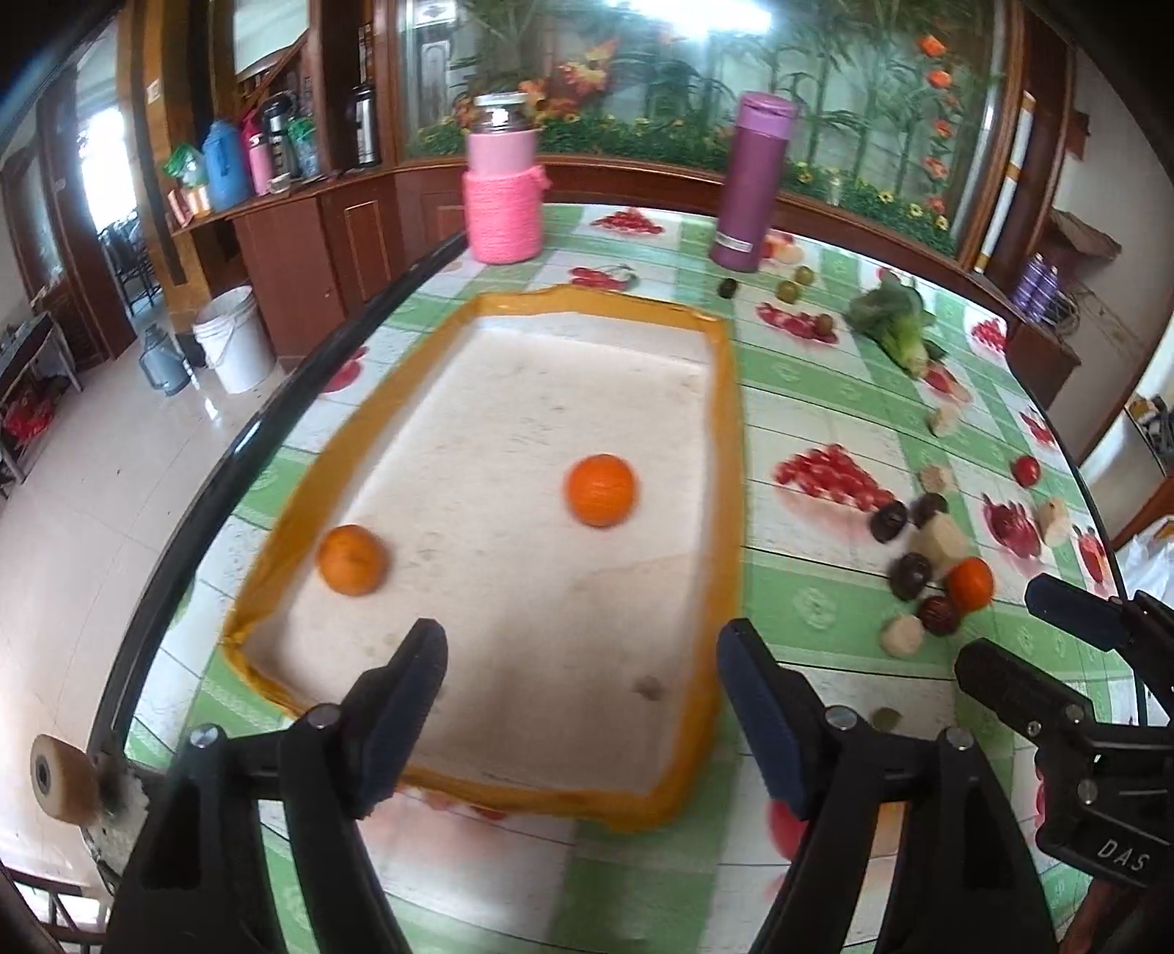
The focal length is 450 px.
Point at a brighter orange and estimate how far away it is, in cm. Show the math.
Pixel: (600, 490)
Edges: (562, 491), (639, 491)
Size in the image = 639 − 562 = 77 px
Physical size ≈ 3.7 cm
Depth = focal length × physical size / size in the image = 450 × 3.7 / 77 = 21.6 cm
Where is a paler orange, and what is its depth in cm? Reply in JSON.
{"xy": [353, 560], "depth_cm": 17.5}
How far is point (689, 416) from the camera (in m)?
0.275
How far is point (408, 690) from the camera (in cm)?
8.4
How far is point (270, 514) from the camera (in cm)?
21.8
